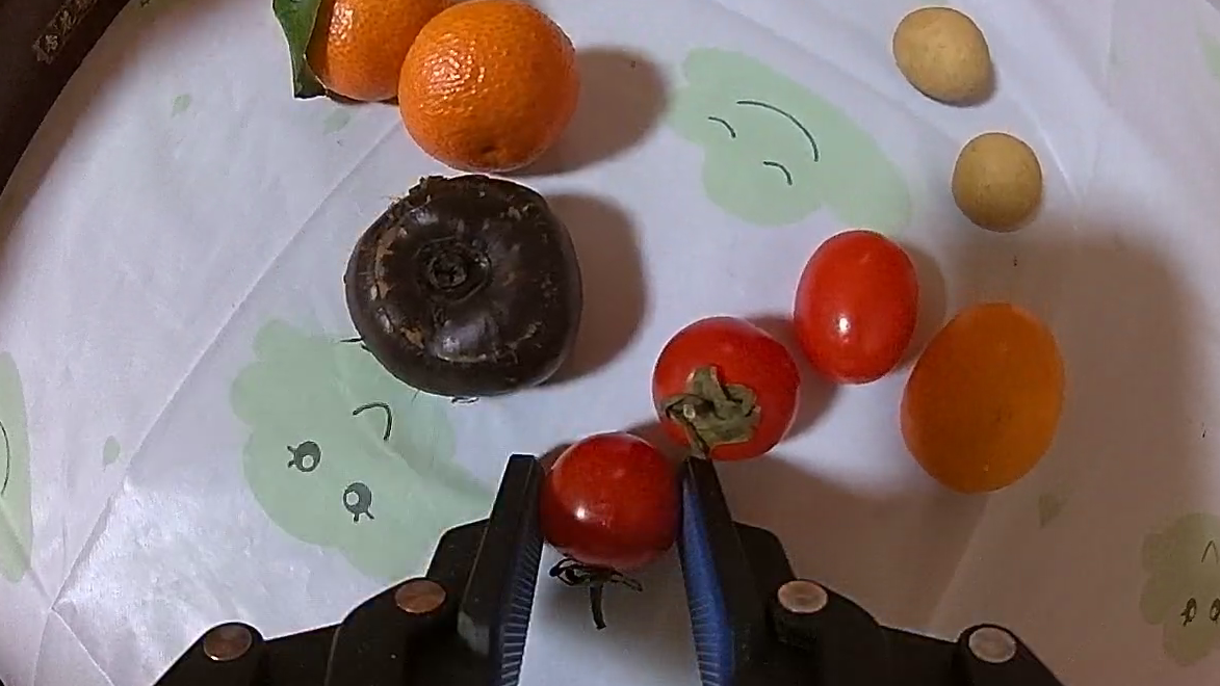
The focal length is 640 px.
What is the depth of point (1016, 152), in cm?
12.9
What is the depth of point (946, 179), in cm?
14.7
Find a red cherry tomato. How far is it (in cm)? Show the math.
Pixel: (610, 500)
Edges: (607, 566), (613, 433)
Span in pixels = sqrt((613 - 607)^2 + (566 - 433)^2) = 133 px
Actual span ≈ 2.4 cm
Distance = focal length * actual span / span in pixels = 640 * 2.4 / 133 = 11.5 cm
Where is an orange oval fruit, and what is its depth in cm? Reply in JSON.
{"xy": [982, 396], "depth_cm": 10.4}
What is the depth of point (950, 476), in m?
0.109
